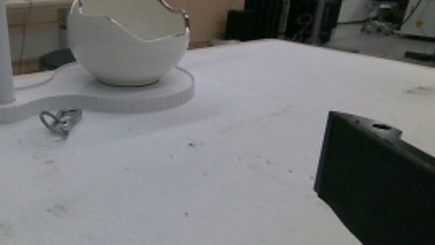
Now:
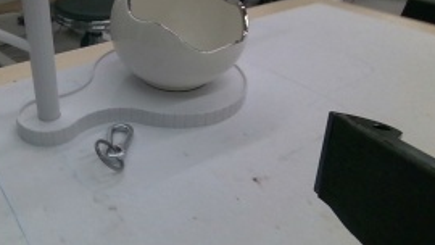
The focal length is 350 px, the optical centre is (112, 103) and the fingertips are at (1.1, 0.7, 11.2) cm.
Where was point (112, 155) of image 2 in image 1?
[57, 126]
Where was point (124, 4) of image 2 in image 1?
[77, 6]
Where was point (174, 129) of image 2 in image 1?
[122, 114]
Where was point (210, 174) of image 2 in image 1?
[149, 141]
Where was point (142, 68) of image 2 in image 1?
[96, 66]
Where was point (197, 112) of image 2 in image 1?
[143, 97]
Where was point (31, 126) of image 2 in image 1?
out of view
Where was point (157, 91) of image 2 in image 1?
[110, 86]
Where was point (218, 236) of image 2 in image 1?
[146, 179]
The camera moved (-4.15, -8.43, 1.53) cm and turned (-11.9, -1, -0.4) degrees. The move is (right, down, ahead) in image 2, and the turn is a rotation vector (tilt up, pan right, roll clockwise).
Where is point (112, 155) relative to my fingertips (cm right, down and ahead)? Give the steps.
Same point in image 1: (57, 126)
Lens distortion: small
Without the rotation = (57, 126) rotated by (11.9, 1, 0.4) degrees = (63, 53)
Parallax in y = 53 - 155 = -102 px
Pixels from centre = 53 - 103 = -50 px
Depth = (focal length * move down - pixels from centre * move ahead) / parallax = (350 * (-8.43) - (-50) * 1.53) / (-102) = (-2950.5 - (-76.5)) / (-102) = -2874 / (-102) = 28.2 cm
Right of the camera = (x - centre x) * depth / focal length = (112 - 112) * 28.2 / 350 = 0.0 cm
Down from the camera = (y - centre y) * depth / focal length = (155 - 103) * 28.2 / 350 = 4.2 cm
From the fingertips = (right, down, depth) - fingertips = (0.0, 4.2, 28.2) - (1.1, 0.7, 11.2) = (-1.1, 3.5, 17.0) cm
Would closing now pinch that exact spot? no
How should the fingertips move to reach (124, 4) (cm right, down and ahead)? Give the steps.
Same point in image 1: (77, 6)
Lens distortion: small
Without the rotation = (77, 6) rotated by (11.9, 1, 0.4) degrees = (81, -78)
Parallax in y = -78 - 4 = -82 px
Pixels from centre = -78 - 103 = -181 px
Depth = (focal length * move down - pixels from centre * move ahead) / parallax = (350 * (-8.43) - (-181) * 1.53) / (-82) = (-2950.5 - (-276.93)) / (-82) = -2673.57 / (-82) = 32.6 cm
Right of the camera = (x - centre x) * depth / focal length = (124 - 112) * 32.6 / 350 = 1.1 cm
Down from the camera = (y - centre y) * depth / focal length = (4 - 103) * 32.6 / 350 = -9.2 cm
From the fingertips = (right, down, depth) - fingertips = (1.1, -9.2, 32.6) - (1.1, 0.7, 11.2) = (0.0, -9.9, 21.4) cm
Would closing now pinch that exact spot? no
